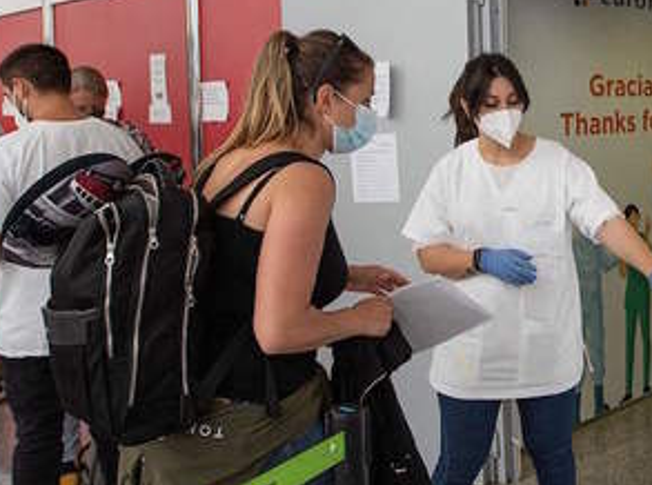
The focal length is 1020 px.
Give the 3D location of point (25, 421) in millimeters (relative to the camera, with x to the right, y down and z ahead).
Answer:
(-830, 501, 3131)

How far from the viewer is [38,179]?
301cm

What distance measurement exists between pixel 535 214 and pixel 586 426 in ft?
5.92

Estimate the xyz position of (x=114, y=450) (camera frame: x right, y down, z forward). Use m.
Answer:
(-0.59, 0.60, 3.16)

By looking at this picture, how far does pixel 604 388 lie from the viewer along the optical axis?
433 centimetres

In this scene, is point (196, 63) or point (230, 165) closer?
point (230, 165)

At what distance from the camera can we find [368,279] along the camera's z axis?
90.1 inches

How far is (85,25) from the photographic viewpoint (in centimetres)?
671

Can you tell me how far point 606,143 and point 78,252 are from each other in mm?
3002

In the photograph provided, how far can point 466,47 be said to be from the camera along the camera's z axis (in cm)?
352

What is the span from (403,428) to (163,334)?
0.52m

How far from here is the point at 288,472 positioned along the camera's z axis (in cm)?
171

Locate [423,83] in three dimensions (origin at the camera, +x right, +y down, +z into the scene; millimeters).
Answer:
(351, -570, 3631)

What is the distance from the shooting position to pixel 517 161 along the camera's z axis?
2.79 meters

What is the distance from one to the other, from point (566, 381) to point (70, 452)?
2.45 meters

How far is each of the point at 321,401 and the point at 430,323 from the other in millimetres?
268

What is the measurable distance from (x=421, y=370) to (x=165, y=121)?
2875 mm

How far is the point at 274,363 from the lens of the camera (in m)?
1.76

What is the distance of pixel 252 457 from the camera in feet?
5.75

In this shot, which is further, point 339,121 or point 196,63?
point 196,63
